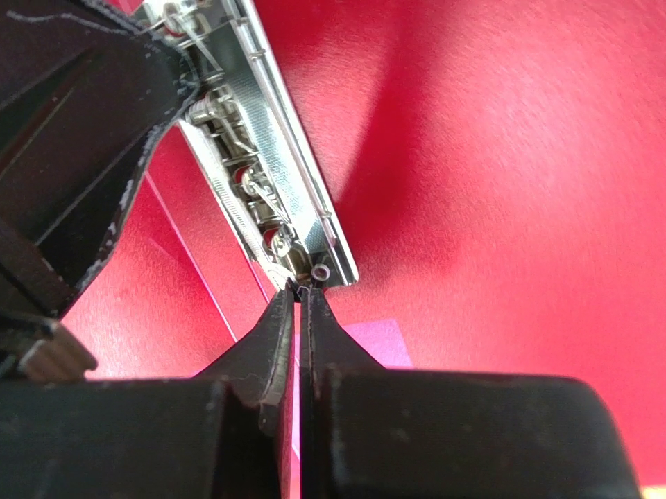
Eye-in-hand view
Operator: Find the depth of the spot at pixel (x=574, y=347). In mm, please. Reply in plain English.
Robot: The spot at pixel (x=574, y=347) sits 149 mm from the camera.
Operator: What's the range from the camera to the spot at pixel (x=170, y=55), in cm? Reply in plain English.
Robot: The spot at pixel (x=170, y=55) appears at a camera distance of 11.1 cm.
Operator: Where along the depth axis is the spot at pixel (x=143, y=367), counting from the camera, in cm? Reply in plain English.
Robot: Along the camera's viewing axis, the spot at pixel (x=143, y=367) is 17.9 cm out.
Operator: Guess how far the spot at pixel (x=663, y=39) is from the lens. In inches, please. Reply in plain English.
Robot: Seen from the camera, the spot at pixel (x=663, y=39) lies at a depth of 4.2 in.
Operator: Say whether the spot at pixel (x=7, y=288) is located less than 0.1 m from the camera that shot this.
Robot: Yes.
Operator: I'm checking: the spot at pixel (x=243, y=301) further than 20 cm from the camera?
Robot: No.
